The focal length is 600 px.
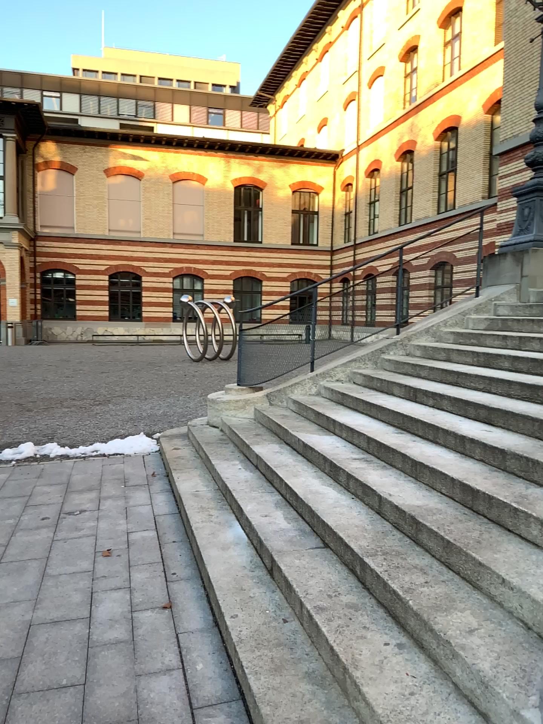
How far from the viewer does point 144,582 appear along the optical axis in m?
3.57

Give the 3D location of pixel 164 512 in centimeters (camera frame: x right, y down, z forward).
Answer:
(-83, 124, 471)

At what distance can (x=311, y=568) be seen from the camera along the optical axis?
3078 millimetres

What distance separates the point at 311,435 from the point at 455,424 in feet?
4.32

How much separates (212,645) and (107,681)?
505 millimetres

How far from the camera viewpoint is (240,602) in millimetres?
3025

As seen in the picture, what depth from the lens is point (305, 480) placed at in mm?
4156

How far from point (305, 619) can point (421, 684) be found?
70cm

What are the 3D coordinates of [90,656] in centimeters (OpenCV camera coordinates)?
(-85, 142, 283)

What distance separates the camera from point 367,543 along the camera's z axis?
9.93ft

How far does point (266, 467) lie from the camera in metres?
4.92

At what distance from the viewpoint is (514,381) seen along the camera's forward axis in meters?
4.38

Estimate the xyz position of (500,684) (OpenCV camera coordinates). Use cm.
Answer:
(73, 105, 191)

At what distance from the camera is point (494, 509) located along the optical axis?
2.95 metres

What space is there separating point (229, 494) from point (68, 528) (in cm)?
121

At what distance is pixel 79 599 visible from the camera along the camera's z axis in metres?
3.38

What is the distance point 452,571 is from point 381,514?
2.60 ft
